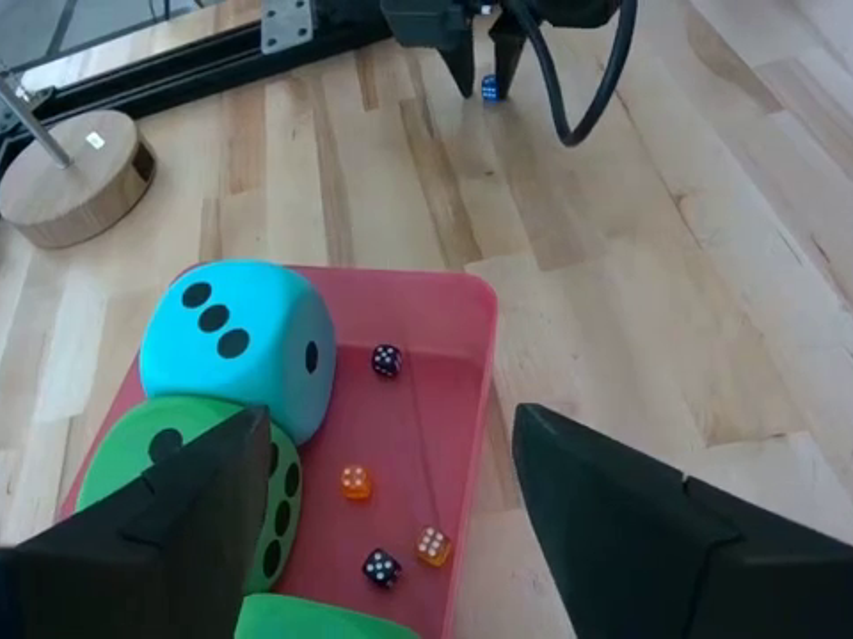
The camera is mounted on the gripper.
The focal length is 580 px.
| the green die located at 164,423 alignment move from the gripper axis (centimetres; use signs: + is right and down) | -9.3, 7.6 |
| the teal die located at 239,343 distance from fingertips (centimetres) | 17.7 |
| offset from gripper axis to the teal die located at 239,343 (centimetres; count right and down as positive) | -6.1, 4.7 |
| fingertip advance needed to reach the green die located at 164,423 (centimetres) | 13.4 |
